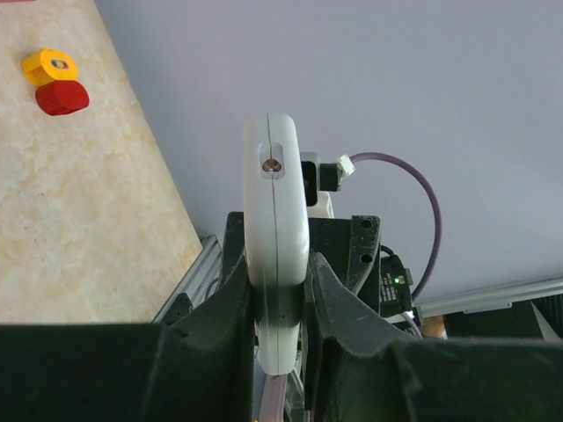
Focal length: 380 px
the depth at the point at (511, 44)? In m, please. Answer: 0.648 meters from the camera.
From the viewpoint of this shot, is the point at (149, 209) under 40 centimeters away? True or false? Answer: false
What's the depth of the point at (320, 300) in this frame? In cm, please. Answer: It's about 10.2 centimeters away.
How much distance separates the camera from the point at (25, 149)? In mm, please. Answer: 460 millimeters, roughly.
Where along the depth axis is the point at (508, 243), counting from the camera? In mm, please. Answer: Its depth is about 796 millimeters.
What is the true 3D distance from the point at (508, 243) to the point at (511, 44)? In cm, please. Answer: approx 39.5 centimeters
